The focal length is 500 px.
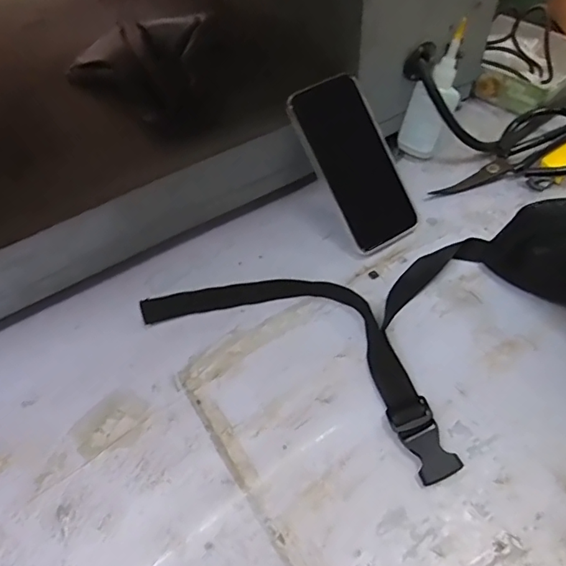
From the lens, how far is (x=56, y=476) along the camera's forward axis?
1.216 feet

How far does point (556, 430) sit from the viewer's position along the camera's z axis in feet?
1.208

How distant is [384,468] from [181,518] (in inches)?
5.77

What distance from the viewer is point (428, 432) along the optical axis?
1.186 feet

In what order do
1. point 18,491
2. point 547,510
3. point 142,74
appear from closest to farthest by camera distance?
point 547,510, point 18,491, point 142,74

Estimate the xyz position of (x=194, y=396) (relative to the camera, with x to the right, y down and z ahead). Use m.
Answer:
(-0.072, 0.092, 0.405)

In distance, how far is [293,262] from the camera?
0.493m

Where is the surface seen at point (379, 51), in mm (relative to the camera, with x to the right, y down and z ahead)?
(94, -224, 482)

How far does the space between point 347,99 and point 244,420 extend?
314 mm

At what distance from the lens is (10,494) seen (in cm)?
36.6

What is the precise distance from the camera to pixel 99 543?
0.341m

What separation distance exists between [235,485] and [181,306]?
0.165 meters

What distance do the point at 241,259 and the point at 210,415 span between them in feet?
0.536

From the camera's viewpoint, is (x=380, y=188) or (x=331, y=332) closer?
(x=331, y=332)

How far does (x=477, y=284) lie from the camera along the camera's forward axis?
0.457 metres

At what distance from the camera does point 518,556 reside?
12.54 inches

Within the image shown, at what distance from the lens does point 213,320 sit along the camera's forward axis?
450 millimetres

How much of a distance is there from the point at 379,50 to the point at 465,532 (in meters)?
0.418

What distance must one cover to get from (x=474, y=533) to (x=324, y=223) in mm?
302

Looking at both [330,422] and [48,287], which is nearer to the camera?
[330,422]

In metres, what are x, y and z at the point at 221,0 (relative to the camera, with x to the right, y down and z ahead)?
(-0.083, -0.380, 0.672)

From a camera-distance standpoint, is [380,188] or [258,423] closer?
[258,423]

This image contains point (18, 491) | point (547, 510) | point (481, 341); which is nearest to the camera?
point (547, 510)
